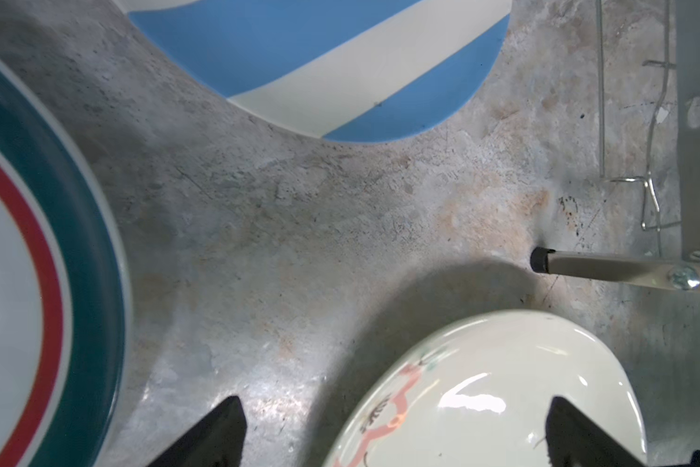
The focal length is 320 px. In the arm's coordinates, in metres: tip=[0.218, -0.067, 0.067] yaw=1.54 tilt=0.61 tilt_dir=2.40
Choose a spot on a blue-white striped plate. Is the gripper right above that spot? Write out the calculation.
Blue-white striped plate: pixel (346, 39)
Where the gripper would land: (337, 343)
Offset right in the picture ≈ 0.003 m
Offset up in the picture ≈ 0.132 m
Picture right, in the arm's axes = (cos(yaw), sin(yaw)) = (cos(1.54), sin(1.54)) = (0.031, 1.000)
Picture up, in the arm's axes = (-sin(yaw), cos(yaw)) = (-1.000, 0.031)
Move = offset right * picture right + offset up * picture up = 0.003 * (0.031, 1.000) + 0.132 * (-1.000, 0.031) = (-0.132, 0.007) m
Goal = tip + move = (0.218, -0.067) + (-0.132, 0.007) = (0.086, -0.060) m
Length of the move = sqrt((-0.132)^2 + 0.007^2) = 0.132 m
Lined up (within 0.02 m)? 0.132 >= 0.02, so no
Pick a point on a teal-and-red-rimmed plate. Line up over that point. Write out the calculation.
Teal-and-red-rimmed plate: pixel (41, 284)
Where the gripper would land: (337, 343)
Offset right in the picture ≈ -0.100 m
Offset up in the picture ≈ 0.035 m
Picture right, in the arm's axes = (cos(yaw), sin(yaw)) = (cos(1.54), sin(1.54)) = (0.031, 1.000)
Picture up, in the arm's axes = (-sin(yaw), cos(yaw)) = (-1.000, 0.031)
Move = offset right * picture right + offset up * picture up = -0.100 * (0.031, 1.000) + 0.035 * (-1.000, 0.031) = (-0.038, -0.099) m
Goal = tip + move = (0.218, -0.067) + (-0.038, -0.099) = (0.180, -0.166) m
Length of the move = sqrt((-0.038)^2 + (-0.099)^2) = 0.106 m
Lined up already (within 0.02 m)? 0.106 >= 0.02, so no
